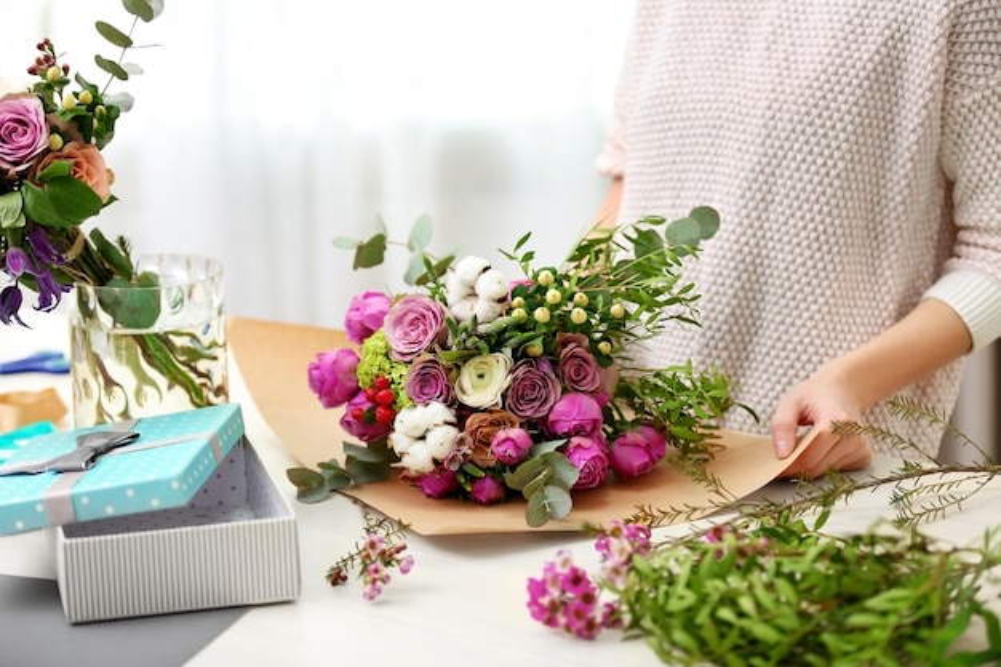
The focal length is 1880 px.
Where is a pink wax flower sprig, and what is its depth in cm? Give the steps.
Location: (374, 557)
Edges: (341, 584), (403, 525)
Size in the image = sqrt((403 - 341)**2 + (584 - 525)**2) = 86 px
Actual size ~ 7.3 cm
Distance = focal length * actual size / size in the image = 1880 * 7.3 / 86 = 159.6 cm
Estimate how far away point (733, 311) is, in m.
2.283
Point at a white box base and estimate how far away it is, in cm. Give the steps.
Location: (184, 552)
Edges: (59, 584), (293, 523)
Size in the image = sqrt((293 - 59)**2 + (584 - 523)**2) = 242 px
Actual size ~ 20.0 cm
Distance = focal length * actual size / size in the image = 1880 * 20.0 / 242 = 155.4 cm
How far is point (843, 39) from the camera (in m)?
2.163
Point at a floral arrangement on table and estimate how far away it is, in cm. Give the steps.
Location: (522, 370)
Edges: (323, 405), (694, 325)
Size in the image = sqrt((694 - 323)**2 + (405 - 325)**2) = 380 px
Actual size ~ 35.3 cm
Distance = focal length * actual size / size in the image = 1880 * 35.3 / 380 = 174.6 cm
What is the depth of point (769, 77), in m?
2.227
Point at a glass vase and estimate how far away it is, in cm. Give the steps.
Location: (149, 343)
Edges: (74, 415), (221, 275)
Size in the image = sqrt((221 - 74)**2 + (415 - 275)**2) = 203 px
Actual size ~ 19.9 cm
Distance = focal length * actual size / size in the image = 1880 * 19.9 / 203 = 184.3 cm
